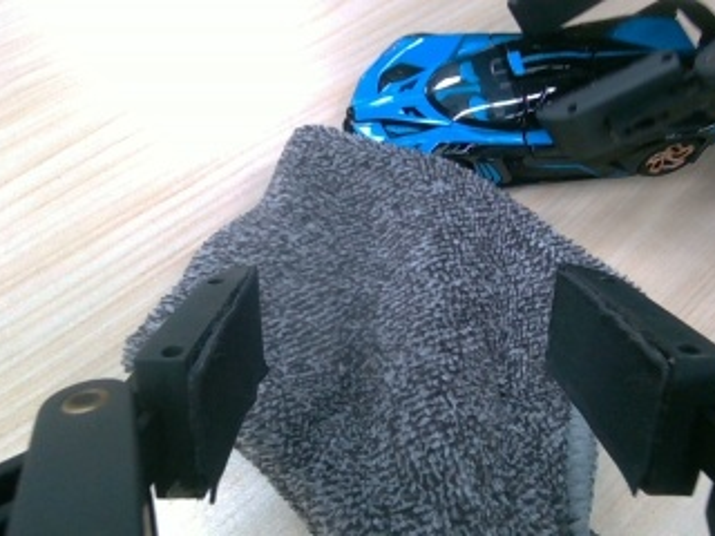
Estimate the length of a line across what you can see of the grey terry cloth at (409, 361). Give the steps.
Real size ≈ 12.4 cm
Edges: (233, 222), (589, 503)
Size in pixels = sqrt((589 - 233)^2 + (503 - 222)^2) = 454 px
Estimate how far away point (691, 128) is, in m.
0.172
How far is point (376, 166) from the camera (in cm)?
16.5
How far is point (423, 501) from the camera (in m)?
0.100
